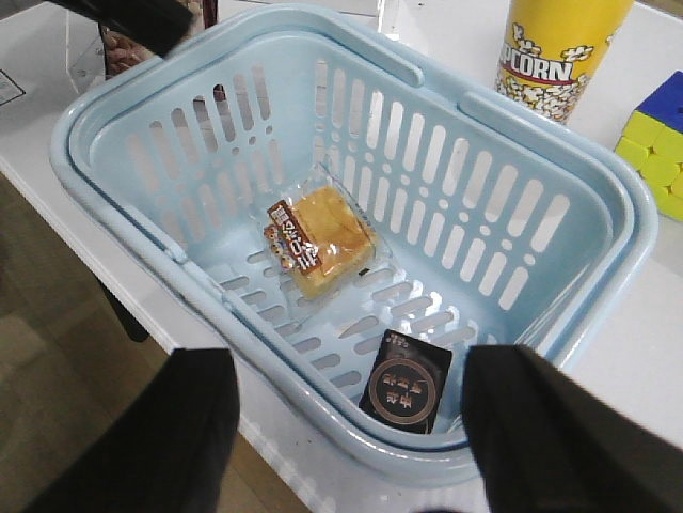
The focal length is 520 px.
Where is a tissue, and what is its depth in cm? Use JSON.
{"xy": [406, 381], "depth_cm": 38.1}
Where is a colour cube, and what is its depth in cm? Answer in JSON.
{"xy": [653, 140], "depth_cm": 47.9}
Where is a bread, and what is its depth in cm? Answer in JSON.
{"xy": [321, 241], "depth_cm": 42.5}
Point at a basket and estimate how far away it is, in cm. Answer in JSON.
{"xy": [108, 204], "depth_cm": 28.3}
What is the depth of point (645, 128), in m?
0.479
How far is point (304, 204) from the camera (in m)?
0.441
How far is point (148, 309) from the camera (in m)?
0.450
